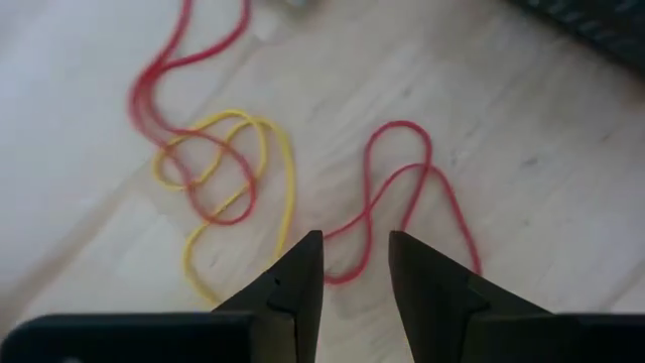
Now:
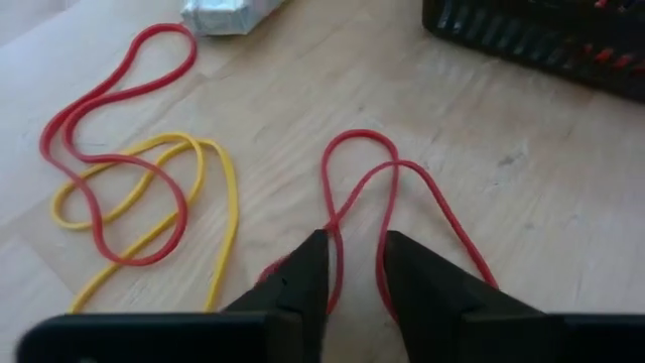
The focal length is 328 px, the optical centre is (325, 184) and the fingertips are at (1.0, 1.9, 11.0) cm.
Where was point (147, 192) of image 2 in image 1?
[223, 162]
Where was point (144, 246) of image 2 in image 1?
[226, 208]
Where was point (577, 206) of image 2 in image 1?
[581, 206]
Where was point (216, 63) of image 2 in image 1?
[270, 22]
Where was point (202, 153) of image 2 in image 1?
[261, 132]
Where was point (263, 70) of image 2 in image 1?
[317, 35]
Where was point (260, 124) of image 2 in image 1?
[312, 101]
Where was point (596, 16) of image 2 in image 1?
out of view
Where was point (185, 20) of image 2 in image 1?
out of view
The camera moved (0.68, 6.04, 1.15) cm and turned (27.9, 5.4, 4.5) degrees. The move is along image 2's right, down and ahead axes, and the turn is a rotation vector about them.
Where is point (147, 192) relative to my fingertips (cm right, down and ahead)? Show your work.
In image 1: (223, 162)
Lens distortion: small
Corrected for the turn = (223, 162) rotated by (-27.9, -5.4, -4.5) degrees = (180, 344)
Disparity in y = 344 - 192 = 152 px
Pixels from centre = 344 - 184 = 160 px
Depth = (focal length * move down - pixels from centre * move ahead) / disparity = (328 * 6.04 - 160 * 1.15) / 152 = (1981.12 - 184) / 152 = 1797.12 / 152 = 11.8 cm
Right of the camera = (x - centre x) * depth / focal length = (147 - 325) * 11.8 / 328 = -6.4 cm
Down from the camera = (y - centre y) * depth / focal length = (192 - 184) * 11.8 / 328 = 0.3 cm
From the fingertips = (right, down, depth) - fingertips = (-6.4, 0.3, 11.8) - (1.0, 1.9, 11.0) = (-7.4, -1.6, 0.8) cm
Between the fingers? no
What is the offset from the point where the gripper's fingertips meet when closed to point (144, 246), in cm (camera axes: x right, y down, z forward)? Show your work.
In image 1: (226, 208)
Lens distortion: small
Corrected for the turn = (226, 208) rotated by (-27.9, -5.4, -4.5) degrees = (178, 406)
Disparity in y = 406 - 246 = 160 px
Pixels from centre = 406 - 184 = 222 px
Depth = (focal length * move down - pixels from centre * move ahead) / disparity = (328 * 6.04 - 222 * 1.15) / 160 = (1981.12 - 255.3) / 160 = 1725.82 / 160 = 10.8 cm
Right of the camera = (x - centre x) * depth / focal length = (144 - 325) * 10.8 / 328 = -6.0 cm
Down from the camera = (y - centre y) * depth / focal length = (246 - 184) * 10.8 / 328 = 2.0 cm
From the fingertips = (right, down, depth) - fingertips = (-6.0, 2.0, 10.8) - (1.0, 1.9, 11.0) = (-7.0, 0.1, -0.2) cm
Between the fingers? no
